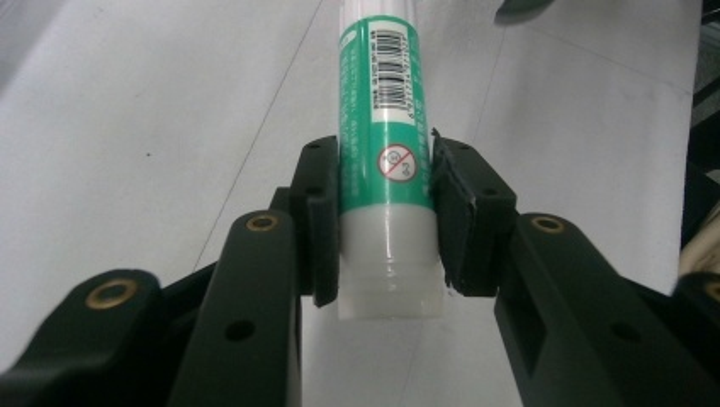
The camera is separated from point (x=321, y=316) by 5.7 inches.
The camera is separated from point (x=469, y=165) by 3.0 inches.
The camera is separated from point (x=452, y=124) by 6.8 inches.
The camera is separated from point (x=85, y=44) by 6.3 inches.
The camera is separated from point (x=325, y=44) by 6.9 inches.
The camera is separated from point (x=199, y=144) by 6.1 inches.
